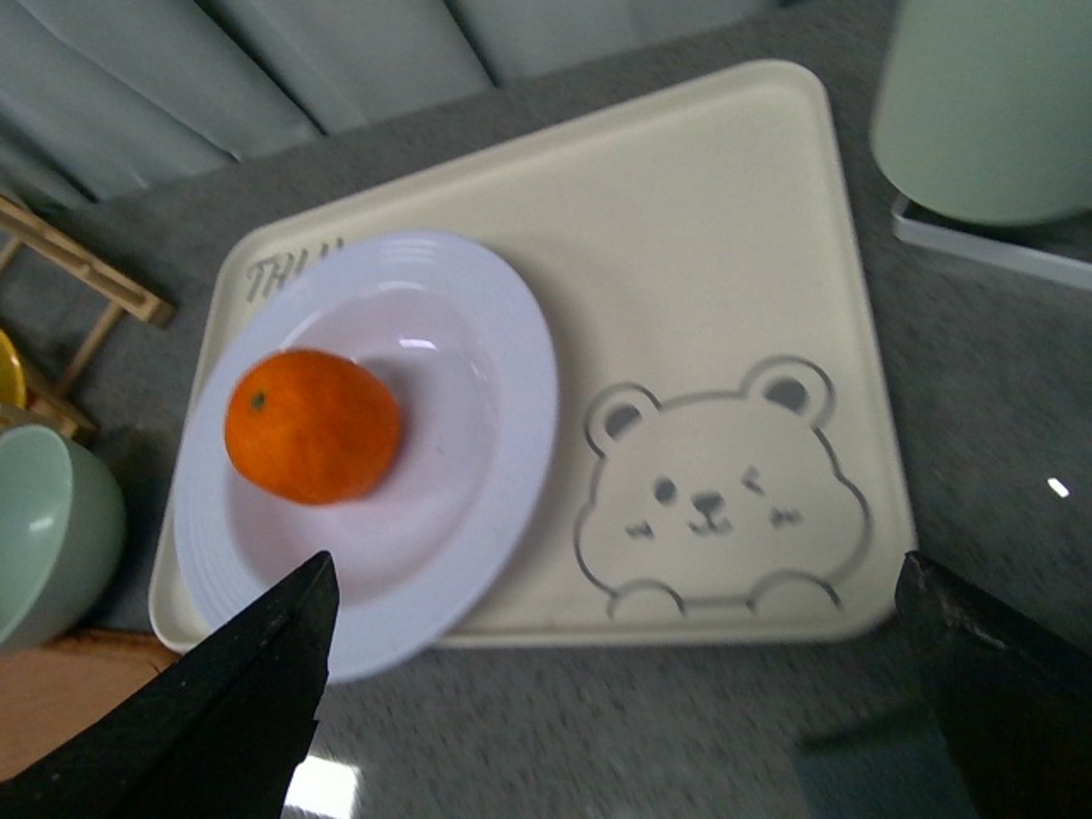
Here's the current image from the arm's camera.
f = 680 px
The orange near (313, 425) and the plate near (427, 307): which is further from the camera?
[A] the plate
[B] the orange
A
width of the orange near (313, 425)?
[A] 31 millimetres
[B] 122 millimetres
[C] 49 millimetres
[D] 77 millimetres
D
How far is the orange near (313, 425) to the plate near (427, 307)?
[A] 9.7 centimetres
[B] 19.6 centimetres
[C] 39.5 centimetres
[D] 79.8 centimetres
A
